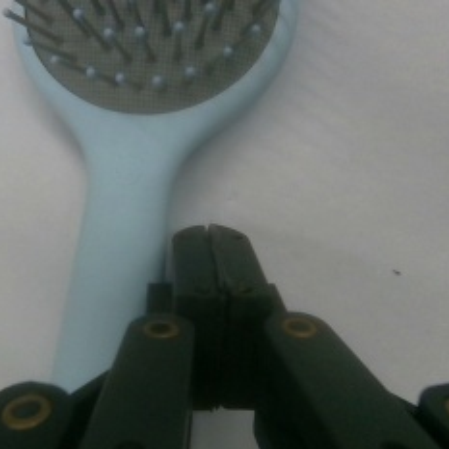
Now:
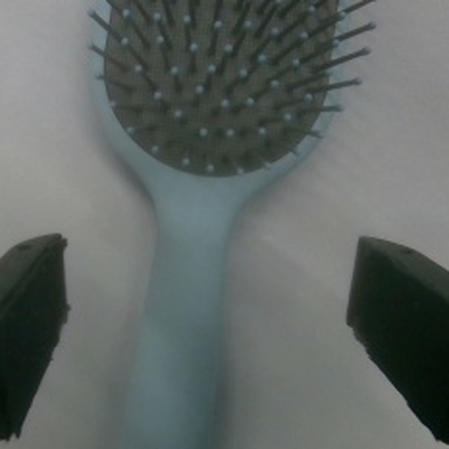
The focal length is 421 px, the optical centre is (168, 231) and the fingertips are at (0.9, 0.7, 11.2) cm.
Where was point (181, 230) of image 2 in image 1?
[108, 179]
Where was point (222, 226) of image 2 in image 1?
[160, 172]
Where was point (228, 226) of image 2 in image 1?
[167, 174]
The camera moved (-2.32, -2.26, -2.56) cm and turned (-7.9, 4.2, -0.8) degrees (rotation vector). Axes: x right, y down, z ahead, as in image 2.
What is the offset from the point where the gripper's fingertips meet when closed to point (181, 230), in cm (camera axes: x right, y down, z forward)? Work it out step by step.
In image 1: (108, 179)
Lens distortion: small
Without the rotation = (108, 179) rotated by (7.9, -4.2, 0.8) degrees = (75, 116)
Parallax in y = 116 - 230 = -114 px
Pixels from centre = 116 - 231 = -115 px
Depth = (focal length · move down - pixels from centre · move ahead) / parallax = (421 · (-2.26) - (-115) · (-2.56)) / (-114) = (-951.46 - 294.4) / (-114) = -1245.86 / (-114) = 10.9 cm
Right of the camera = (x - centre x) · depth / focal length = (181 - 168) · 10.9 / 421 = 0.3 cm
Down from the camera = (y - centre y) · depth / focal length = (230 - 231) · 10.9 / 421 = 0.0 cm
Offset = (right, down, depth) - fingertips = (0.3, 0.0, 10.9) - (0.9, 0.7, 11.2) = (-0.6, -0.7, -0.3) cm
Is that point where the fingertips would close? yes
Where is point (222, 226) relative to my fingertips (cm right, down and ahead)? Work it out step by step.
In image 1: (160, 172)
Lens distortion: small
Without the rotation = (160, 172) rotated by (7.9, -4.2, 0.8) degrees = (130, 111)
Parallax in y = 111 - 226 = -115 px
Pixels from centre = 111 - 231 = -120 px
Depth = (focal length · move down - pixels from centre · move ahead) / parallax = (421 · (-2.26) - (-120) · (-2.56)) / (-115) = (-951.46 - 307.2) / (-115) = -1258.66 / (-115) = 10.9 cm
Right of the camera = (x - centre x) · depth / focal length = (222 - 168) · 10.9 / 421 = 1.4 cm
Down from the camera = (y - centre y) · depth / focal length = (226 - 231) · 10.9 / 421 = -0.1 cm
Offset = (right, down, depth) - fingertips = (1.4, -0.1, 10.9) - (0.9, 0.7, 11.2) = (0.5, -0.8, -0.3) cm
Is that point where the fingertips would close? yes
